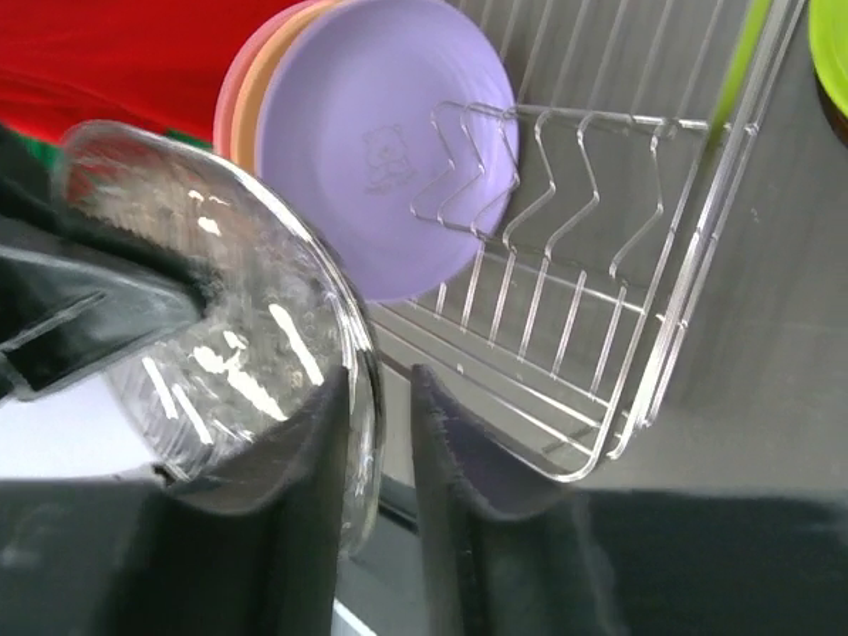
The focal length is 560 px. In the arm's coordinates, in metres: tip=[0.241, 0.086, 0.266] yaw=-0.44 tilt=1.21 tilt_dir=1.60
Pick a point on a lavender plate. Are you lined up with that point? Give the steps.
Lavender plate: at (354, 149)
Where the gripper would land if lowered straight down: (379, 375)
Offset right in the picture ~ -0.164 m
Offset up in the picture ~ 0.141 m
Picture right, in the arm's axes = (cos(yaw), sin(yaw)) = (cos(-0.44), sin(-0.44)) = (0.905, -0.426)
Picture up, in the arm's axes = (-sin(yaw), cos(yaw)) = (0.426, 0.905)
Move = offset right * picture right + offset up * picture up = -0.164 * (0.905, -0.426) + 0.141 * (0.426, 0.905) = (-0.088, 0.197) m
Goal = tip + move = (0.241, 0.086) + (-0.088, 0.197) = (0.153, 0.283) m
Distance to move = sqrt((-0.088)**2 + 0.197**2) = 0.216 m
Lined up (within 0.02 m)? 0.216 >= 0.02, so no
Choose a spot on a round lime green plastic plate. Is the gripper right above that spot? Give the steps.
Round lime green plastic plate: at (824, 0)
Where the gripper would land if lowered straight down: (379, 375)
Offset right in the picture ~ 0.068 m
Offset up in the picture ~ 0.161 m
Picture right, in the arm's axes = (cos(yaw), sin(yaw)) = (cos(-0.44), sin(-0.44)) = (0.905, -0.426)
Picture up, in the arm's axes = (-sin(yaw), cos(yaw)) = (0.426, 0.905)
Move = offset right * picture right + offset up * picture up = 0.068 * (0.905, -0.426) + 0.161 * (0.426, 0.905) = (0.130, 0.117) m
Goal = tip + move = (0.241, 0.086) + (0.130, 0.117) = (0.371, 0.203) m
Distance to move = sqrt(0.130**2 + 0.117**2) = 0.175 m
Lined up (within 0.02 m)? 0.175 >= 0.02, so no
